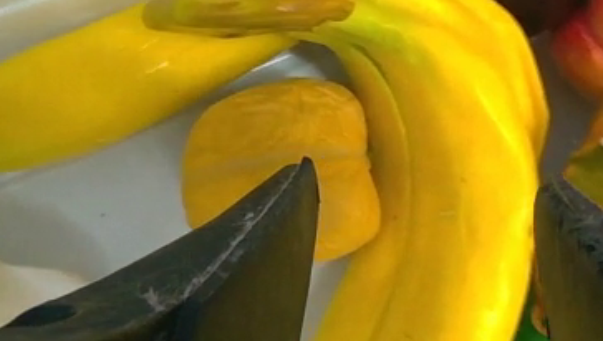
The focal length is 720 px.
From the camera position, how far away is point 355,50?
20.4cm

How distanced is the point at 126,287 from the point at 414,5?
0.13 m

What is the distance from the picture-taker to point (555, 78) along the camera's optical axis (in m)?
0.26

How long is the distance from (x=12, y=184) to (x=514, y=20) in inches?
6.63

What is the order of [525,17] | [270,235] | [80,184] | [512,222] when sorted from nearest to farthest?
[270,235] → [512,222] → [525,17] → [80,184]

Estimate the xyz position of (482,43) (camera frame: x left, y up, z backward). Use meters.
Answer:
(-0.052, 0.036, -0.197)

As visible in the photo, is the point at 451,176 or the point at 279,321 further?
the point at 451,176

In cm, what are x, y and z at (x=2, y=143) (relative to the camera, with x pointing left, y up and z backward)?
(7.6, 0.8, -20.3)

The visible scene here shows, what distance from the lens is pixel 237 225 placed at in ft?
0.38

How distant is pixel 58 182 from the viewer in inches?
9.75

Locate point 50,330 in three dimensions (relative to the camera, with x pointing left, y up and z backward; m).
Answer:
(0.023, -0.015, -0.076)

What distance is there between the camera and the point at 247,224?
116 millimetres

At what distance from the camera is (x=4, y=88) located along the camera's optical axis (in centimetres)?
20.2

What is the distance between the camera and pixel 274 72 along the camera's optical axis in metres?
0.23

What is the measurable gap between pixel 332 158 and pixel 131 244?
0.08m

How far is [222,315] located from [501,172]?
0.12 m

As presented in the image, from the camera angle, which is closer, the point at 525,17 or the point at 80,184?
the point at 525,17

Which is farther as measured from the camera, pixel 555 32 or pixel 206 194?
pixel 555 32

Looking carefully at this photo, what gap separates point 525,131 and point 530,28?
1.92 inches

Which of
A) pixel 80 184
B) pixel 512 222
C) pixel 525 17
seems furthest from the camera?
pixel 80 184

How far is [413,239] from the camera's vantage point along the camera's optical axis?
0.20 m

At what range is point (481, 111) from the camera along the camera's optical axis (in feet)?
0.63

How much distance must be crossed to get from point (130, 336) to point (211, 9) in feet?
0.40
